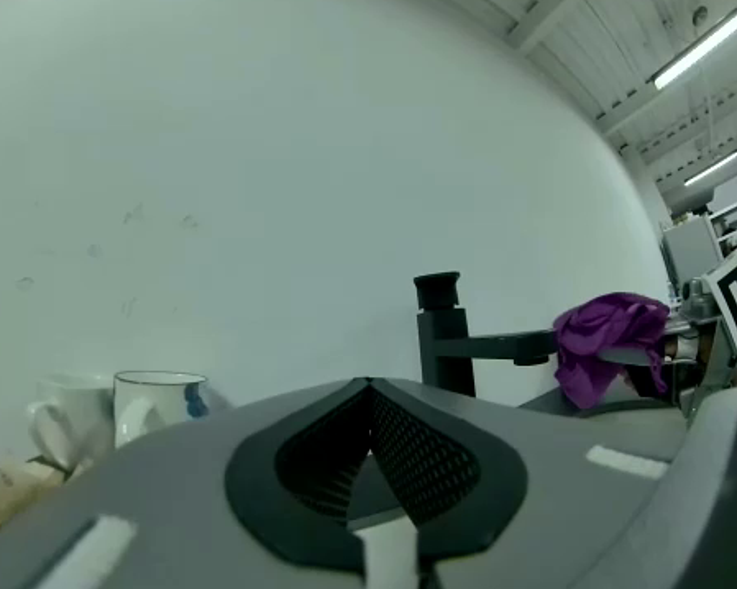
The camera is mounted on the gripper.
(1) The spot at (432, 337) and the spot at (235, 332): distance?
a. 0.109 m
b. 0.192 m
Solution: b
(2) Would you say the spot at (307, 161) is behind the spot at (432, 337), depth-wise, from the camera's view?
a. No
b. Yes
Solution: b
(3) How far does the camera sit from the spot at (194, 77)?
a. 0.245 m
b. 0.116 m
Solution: a
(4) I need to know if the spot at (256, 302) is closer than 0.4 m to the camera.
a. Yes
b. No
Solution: a
